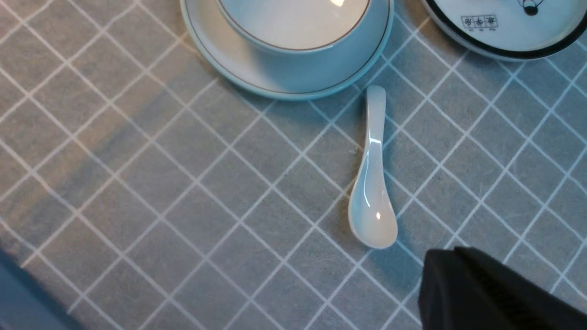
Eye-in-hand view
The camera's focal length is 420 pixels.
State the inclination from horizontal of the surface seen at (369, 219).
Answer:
~31 deg
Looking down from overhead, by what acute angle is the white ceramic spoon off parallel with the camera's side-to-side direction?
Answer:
~90 deg
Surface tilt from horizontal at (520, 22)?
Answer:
~8 deg
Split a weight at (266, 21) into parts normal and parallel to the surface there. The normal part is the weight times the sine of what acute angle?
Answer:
~87 deg
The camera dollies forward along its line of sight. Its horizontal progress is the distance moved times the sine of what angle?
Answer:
~13 deg
